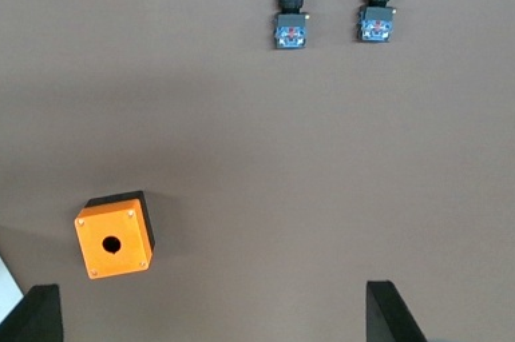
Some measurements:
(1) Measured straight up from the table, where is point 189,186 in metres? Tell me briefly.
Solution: It's 0.000 meters up.
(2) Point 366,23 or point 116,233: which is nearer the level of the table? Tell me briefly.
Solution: Point 366,23 is lower.
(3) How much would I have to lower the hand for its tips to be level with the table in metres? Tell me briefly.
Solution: I'd estimate 0.474 meters.
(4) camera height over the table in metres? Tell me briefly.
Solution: It's 0.622 meters up.
